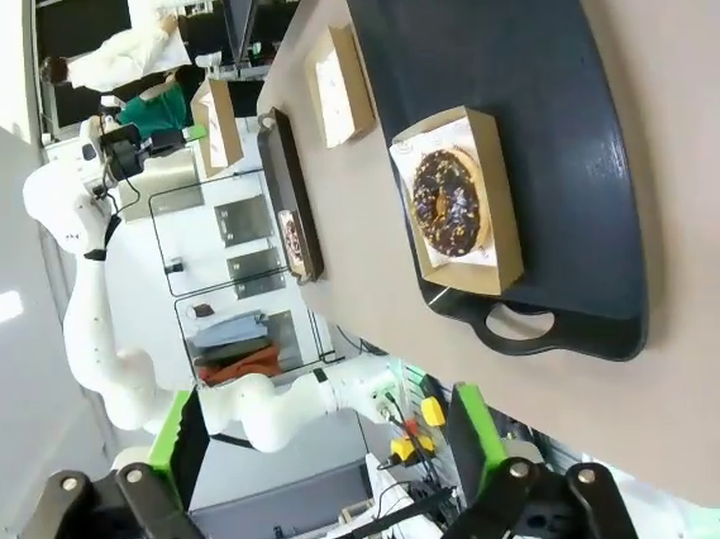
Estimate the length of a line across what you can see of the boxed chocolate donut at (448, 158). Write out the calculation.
Real size ≈ 14.7 cm
Edges: (436, 114), (482, 293)
Size in pixels = √((482 − 436)² + (293 − 114)²) = 185 px
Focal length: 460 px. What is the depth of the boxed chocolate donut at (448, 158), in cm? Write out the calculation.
Distance from the camera = focal length × real size / size in pixels = 460 × 14.7 / 185 = 36.6 cm
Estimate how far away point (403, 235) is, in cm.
54.8
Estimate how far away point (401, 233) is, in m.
0.552
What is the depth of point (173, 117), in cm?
274.6
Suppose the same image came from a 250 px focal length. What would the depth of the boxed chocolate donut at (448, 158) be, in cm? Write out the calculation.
Distance from the camera = focal length × real size / size in pixels = 250 × 14.7 / 185 = 19.9 cm
